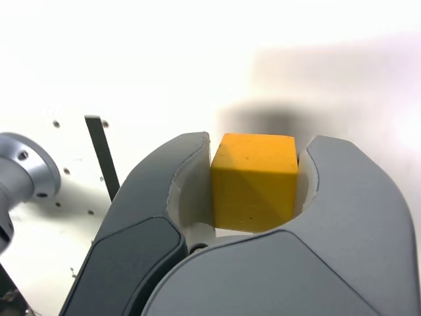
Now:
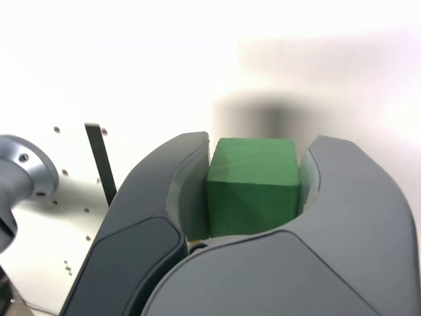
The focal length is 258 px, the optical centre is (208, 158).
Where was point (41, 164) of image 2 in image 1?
[41, 162]
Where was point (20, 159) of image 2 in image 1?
[20, 157]
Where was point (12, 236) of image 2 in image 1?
[7, 240]
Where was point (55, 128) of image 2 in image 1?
[54, 122]
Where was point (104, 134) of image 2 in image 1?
[105, 127]
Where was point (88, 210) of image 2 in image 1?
[92, 213]
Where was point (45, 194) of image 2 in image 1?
[46, 195]
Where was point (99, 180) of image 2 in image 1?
[102, 178]
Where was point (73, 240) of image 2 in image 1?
[78, 246]
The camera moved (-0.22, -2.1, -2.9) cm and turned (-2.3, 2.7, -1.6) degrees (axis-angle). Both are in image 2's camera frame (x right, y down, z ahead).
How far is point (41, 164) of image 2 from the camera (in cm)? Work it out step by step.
Match in image 1: (41, 162)
Lens distortion: small
With the camera's turn undone = (41, 162) rotated by (2.3, -2.7, 1.6) degrees = (23, 147)
Shift in x = 23 - 41 = -18 px
Pixels from centre = 23 - 208 = -185 px
Depth = (focal length × move right - pixels from centre × move ahead) / shift = (258 × (-0.22) - (-185) × (-2.9)) / (-18) = (-56.76 - 536.5) / (-18) = -593.26 / (-18) = 33.0 cm
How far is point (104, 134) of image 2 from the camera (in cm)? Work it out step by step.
Match in image 1: (105, 127)
Lens distortion: small
With the camera's turn undone = (105, 127) rotated by (2.3, -2.7, 1.6) degrees = (91, 113)
Shift in y = 113 - 134 = -21 px
Pixels from centre = 113 - 158 = -45 px
Depth = (focal length × move down - pixels from centre × move ahead) / shift = (258 × (-2.1) - (-45) × (-2.9)) / (-21) = (-541.8 - 130.5) / (-21) = -672.3 / (-21) = 32.0 cm
